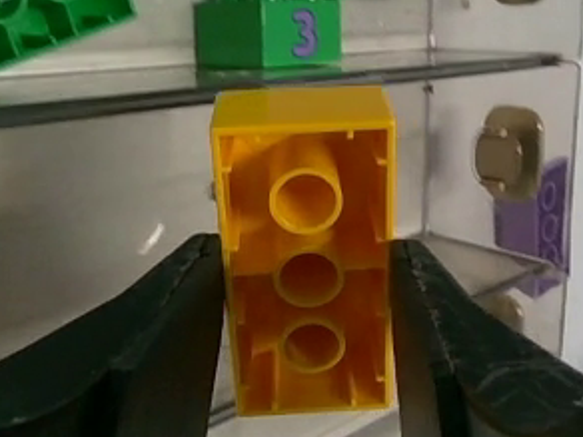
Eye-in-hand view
Query: After exchanging the positions of the orange-yellow lego at pixel column 302, row 158 and the small green studded plastic brick at pixel column 266, row 24, would the camera see the small green studded plastic brick at pixel column 266, row 24 as the more distant of the two?
Result: no
Query: In a mirror-image copy of this picture, where would the small purple brick at pixel column 530, row 224 be relative to the orange-yellow lego at pixel column 302, row 158: right or left?
Result: left
Query: Trimming the image from the top edge downward, which of the orange-yellow lego at pixel column 302, row 158 or the small green studded plastic brick at pixel column 266, row 24 stays visible longer?
Result: the orange-yellow lego
Query: In a left-right mirrored copy of the photo, which side of the small green studded plastic brick at pixel column 266, row 24 is the small purple brick at pixel column 530, row 224 on, left or right?
Result: left
Query: Applying a synthetic depth-of-field filter focused right near the lens, which would lose less detail, the small green studded plastic brick at pixel column 266, row 24 or the orange-yellow lego at pixel column 302, row 158?
Result: the orange-yellow lego
